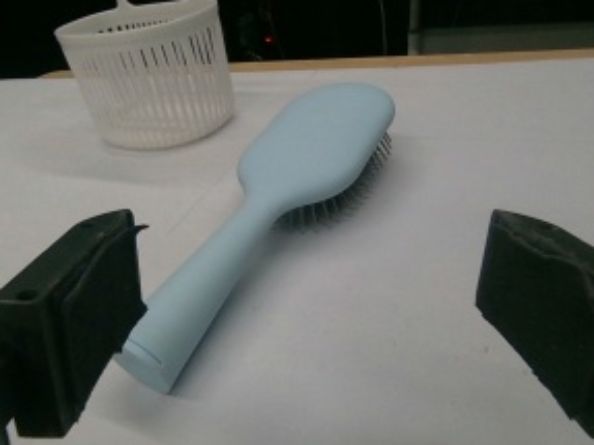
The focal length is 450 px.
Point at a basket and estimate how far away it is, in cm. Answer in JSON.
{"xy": [145, 56], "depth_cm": 31.5}
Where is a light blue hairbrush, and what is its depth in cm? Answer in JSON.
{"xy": [319, 145], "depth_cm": 24.2}
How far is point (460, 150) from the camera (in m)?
0.29
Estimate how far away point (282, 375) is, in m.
0.18
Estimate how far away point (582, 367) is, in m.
0.07
